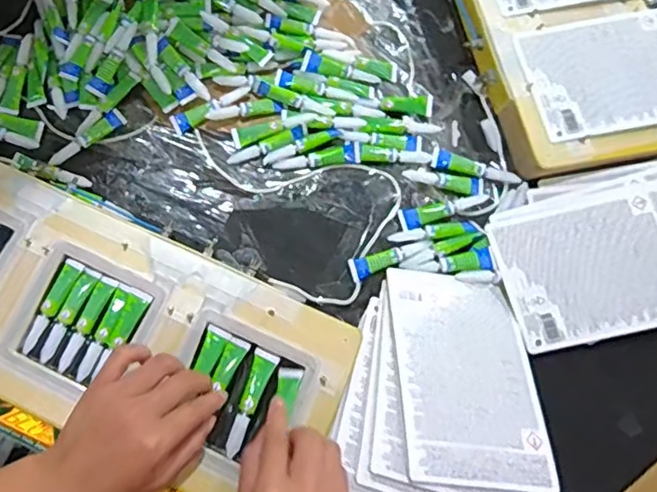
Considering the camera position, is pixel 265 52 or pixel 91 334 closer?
pixel 91 334

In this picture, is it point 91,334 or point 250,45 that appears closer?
point 91,334

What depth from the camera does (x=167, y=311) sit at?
47.6 centimetres

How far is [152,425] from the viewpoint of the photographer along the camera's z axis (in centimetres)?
39.3

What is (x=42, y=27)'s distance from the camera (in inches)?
20.61

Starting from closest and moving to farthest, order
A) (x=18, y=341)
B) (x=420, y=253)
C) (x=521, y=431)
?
1. (x=18, y=341)
2. (x=521, y=431)
3. (x=420, y=253)

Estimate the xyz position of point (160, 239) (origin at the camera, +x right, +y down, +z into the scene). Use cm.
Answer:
(-14.4, -0.5, 48.1)

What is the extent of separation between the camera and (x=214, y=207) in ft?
1.769

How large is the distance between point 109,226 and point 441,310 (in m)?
0.294

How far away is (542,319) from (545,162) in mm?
140

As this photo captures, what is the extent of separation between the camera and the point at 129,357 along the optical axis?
16.29 inches

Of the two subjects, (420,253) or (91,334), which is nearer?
(91,334)

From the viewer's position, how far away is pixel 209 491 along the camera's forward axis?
0.460 metres

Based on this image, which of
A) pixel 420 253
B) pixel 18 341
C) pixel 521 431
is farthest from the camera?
pixel 420 253

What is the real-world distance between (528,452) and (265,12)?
0.442 meters

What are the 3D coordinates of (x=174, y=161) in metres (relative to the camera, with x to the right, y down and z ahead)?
(-0.150, -0.081, 0.540)

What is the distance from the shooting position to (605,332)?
55.8 centimetres

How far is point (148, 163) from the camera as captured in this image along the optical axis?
534mm

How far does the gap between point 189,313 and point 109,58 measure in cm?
26.0

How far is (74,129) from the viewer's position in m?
0.520

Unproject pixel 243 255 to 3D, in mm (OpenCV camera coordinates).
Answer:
(-80, 8, 536)

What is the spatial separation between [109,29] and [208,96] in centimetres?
12.2

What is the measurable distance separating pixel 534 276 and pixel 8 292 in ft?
1.494
